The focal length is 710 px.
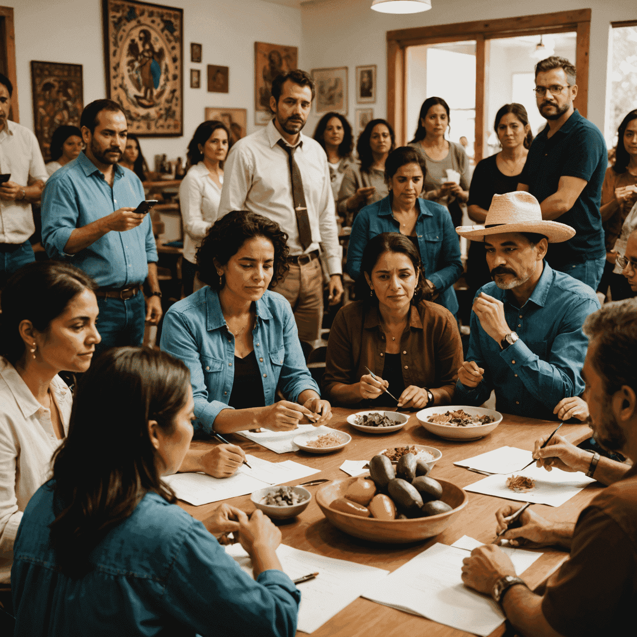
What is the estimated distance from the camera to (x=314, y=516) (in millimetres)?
1676

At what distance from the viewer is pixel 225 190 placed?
3.95 m

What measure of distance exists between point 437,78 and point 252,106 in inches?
86.8

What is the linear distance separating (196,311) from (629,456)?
1.63 m

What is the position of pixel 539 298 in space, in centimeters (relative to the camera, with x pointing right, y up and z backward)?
(81, 7, -263)

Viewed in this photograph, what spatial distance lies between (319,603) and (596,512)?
20.9 inches

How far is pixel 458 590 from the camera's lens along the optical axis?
137 centimetres

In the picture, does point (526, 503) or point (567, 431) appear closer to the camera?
point (526, 503)

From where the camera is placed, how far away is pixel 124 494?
115 cm

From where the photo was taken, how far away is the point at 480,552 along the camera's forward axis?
139 centimetres

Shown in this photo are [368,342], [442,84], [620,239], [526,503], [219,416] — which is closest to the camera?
[526,503]

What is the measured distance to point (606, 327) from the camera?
1.20 metres

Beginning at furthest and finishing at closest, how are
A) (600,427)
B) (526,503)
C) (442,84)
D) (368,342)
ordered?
(442,84), (368,342), (526,503), (600,427)

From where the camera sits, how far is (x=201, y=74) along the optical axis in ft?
25.8

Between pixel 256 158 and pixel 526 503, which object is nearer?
pixel 526 503

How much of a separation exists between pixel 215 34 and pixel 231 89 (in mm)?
603

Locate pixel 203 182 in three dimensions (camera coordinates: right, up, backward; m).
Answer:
(-0.79, 0.93, -4.89)

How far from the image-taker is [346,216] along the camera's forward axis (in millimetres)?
5492

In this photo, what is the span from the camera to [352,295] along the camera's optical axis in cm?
563

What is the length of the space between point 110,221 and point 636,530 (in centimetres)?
269

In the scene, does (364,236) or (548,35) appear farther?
(548,35)

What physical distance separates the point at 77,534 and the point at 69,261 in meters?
2.49

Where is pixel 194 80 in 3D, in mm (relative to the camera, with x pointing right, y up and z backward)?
(-1359, 2606, -7805)
